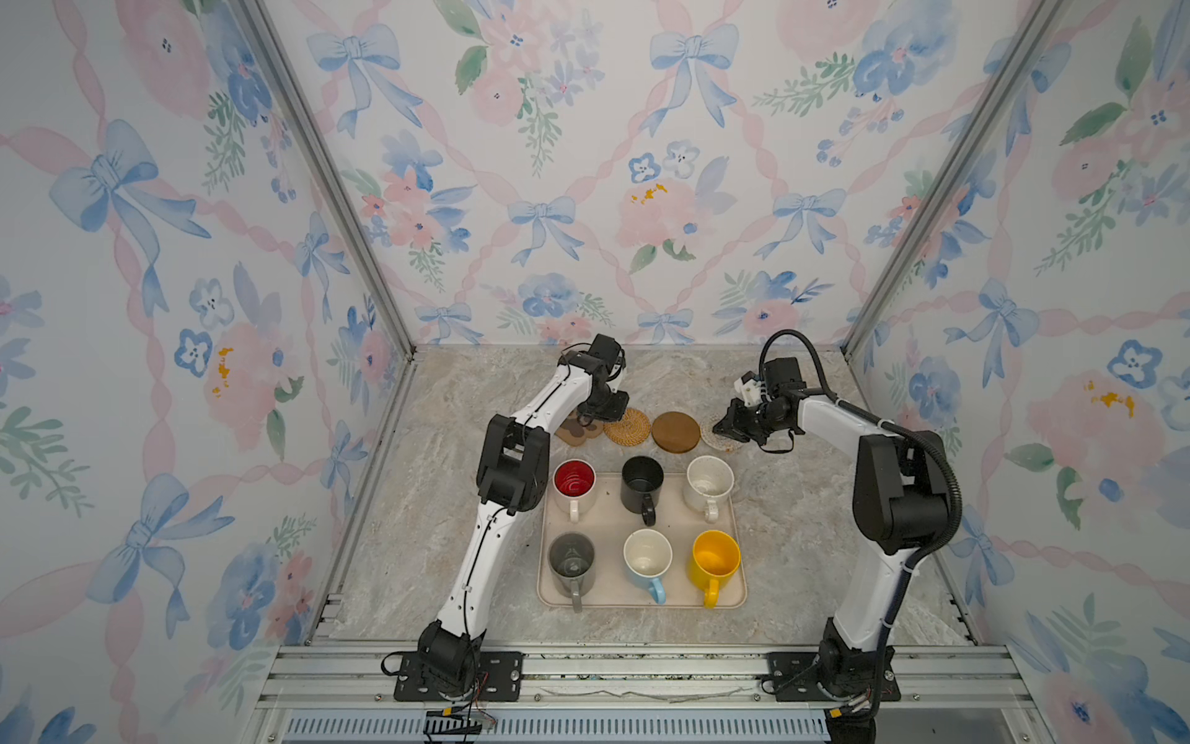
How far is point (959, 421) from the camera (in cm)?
89.8
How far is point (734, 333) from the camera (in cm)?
123.3
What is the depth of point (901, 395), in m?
1.07
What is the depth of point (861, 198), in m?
0.95
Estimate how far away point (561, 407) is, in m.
0.73
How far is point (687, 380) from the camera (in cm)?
116.3
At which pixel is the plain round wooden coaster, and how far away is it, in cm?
(674, 432), 105.9 cm
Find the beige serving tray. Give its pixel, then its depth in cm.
(607, 524), 92.4 cm
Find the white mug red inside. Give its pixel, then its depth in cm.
(574, 482), 95.3 cm
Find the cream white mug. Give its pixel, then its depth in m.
(710, 482), 0.961 m
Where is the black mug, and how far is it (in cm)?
(641, 481), 96.3 cm
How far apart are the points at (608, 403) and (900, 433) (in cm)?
52.3
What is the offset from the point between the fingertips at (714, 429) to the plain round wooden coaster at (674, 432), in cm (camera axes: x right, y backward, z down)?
-7.8, -5.8, 1.0
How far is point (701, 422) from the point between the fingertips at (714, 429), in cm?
8.0
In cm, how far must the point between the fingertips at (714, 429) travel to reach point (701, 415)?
9.9
